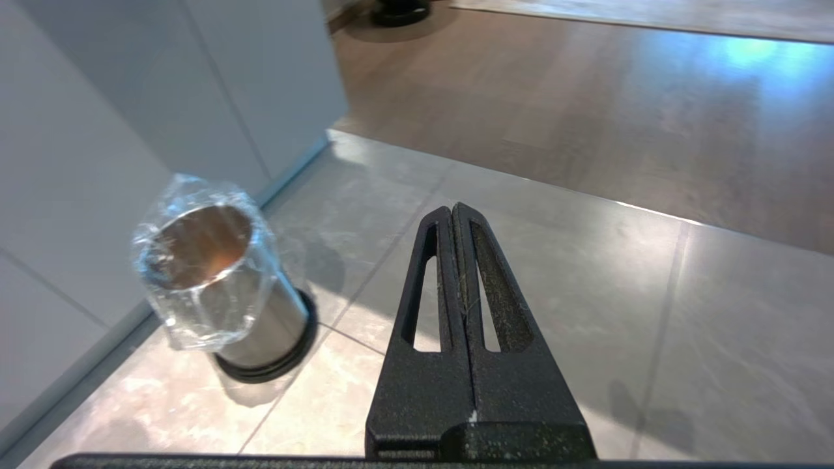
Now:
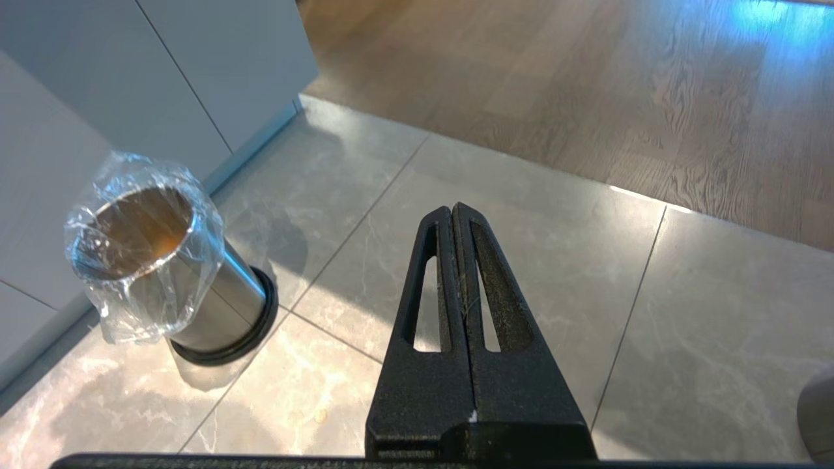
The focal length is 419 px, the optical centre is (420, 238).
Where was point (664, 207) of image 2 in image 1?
[686, 223]
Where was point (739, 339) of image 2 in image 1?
[772, 343]
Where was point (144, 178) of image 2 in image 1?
[204, 197]
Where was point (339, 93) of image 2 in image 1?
[364, 127]
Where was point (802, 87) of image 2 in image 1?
[800, 114]
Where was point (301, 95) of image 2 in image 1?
[329, 130]
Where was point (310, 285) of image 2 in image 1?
[349, 303]
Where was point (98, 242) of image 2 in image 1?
[161, 257]
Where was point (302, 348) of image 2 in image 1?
[346, 363]
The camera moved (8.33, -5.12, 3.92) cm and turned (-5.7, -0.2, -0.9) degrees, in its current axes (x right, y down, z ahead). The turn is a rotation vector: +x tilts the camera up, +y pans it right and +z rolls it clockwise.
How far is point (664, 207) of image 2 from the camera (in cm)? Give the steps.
In image 1: (686, 223)
Lens distortion: small
Corrected for the turn = (686, 223) rotated by (5.7, 0.2, 0.9) degrees = (691, 185)
Shift in x = 691 - 664 = 27 px
Pixels from centre = 691 - 420 = 271 px
Depth = (focal length * move right - pixels from centre * move ahead) / shift = (419 * 8.33 - 271 * 3.92) / 27 = (3490.27 - 1062.32) / 27 = 2427.95 / 27 = 89.9 cm
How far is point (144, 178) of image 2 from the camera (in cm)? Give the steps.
In image 1: (204, 197)
Lens distortion: small
Corrected for the turn = (204, 197) rotated by (5.7, 0.2, 0.9) degrees = (204, 151)
Shift in x = 204 - 144 = 60 px
Pixels from centre = 204 - 420 = -216 px
Depth = (focal length * move right - pixels from centre * move ahead) / shift = (419 * 8.33 - (-216) * 3.92) / 60 = (3490.27 - (-846.72)) / 60 = 4336.99 / 60 = 72.3 cm
